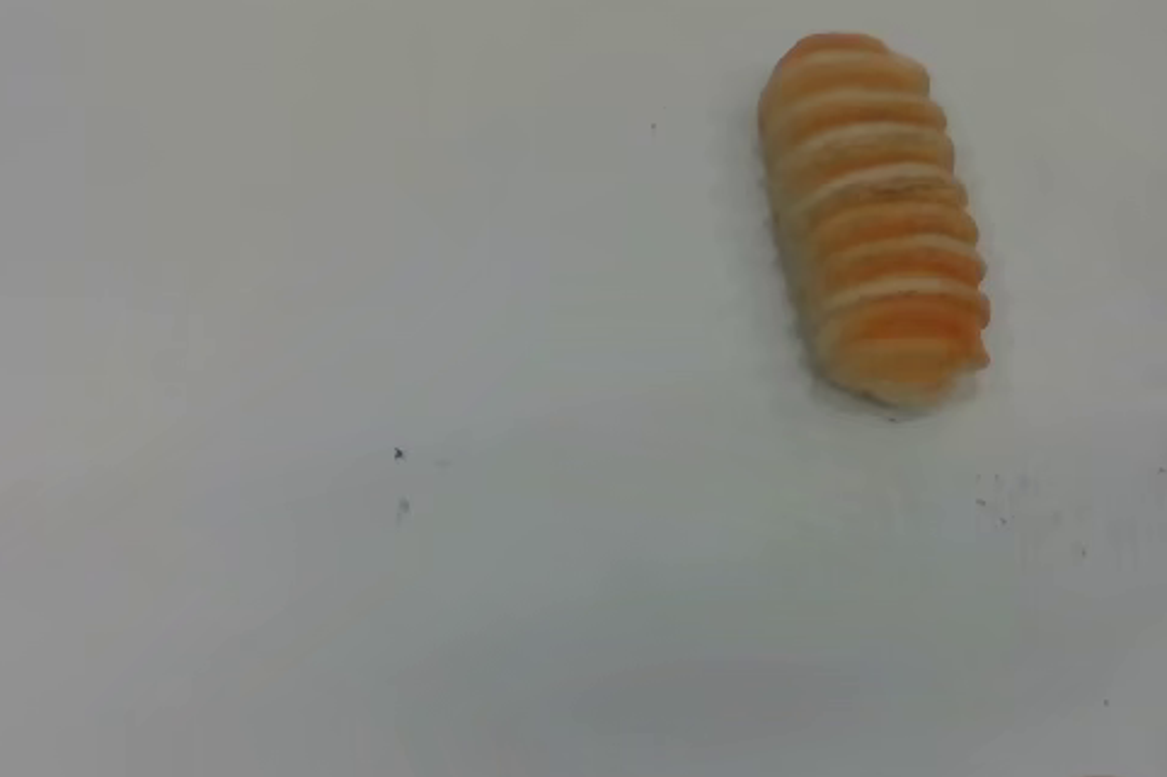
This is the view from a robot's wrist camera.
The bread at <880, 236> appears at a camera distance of 0.464 metres.
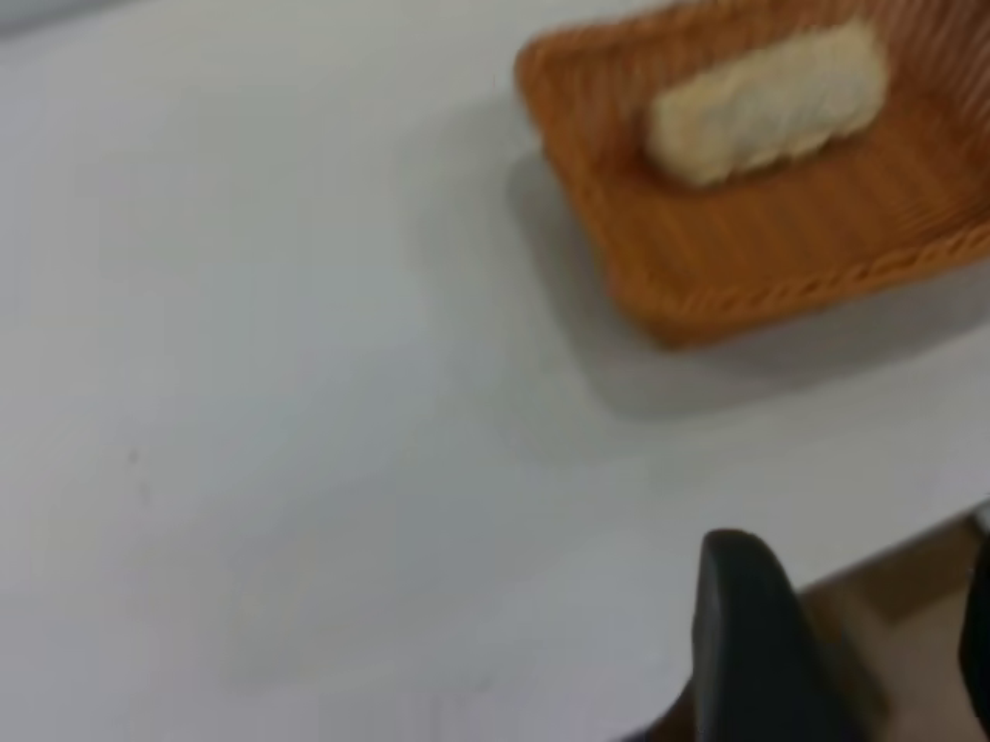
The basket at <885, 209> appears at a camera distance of 0.533 metres.
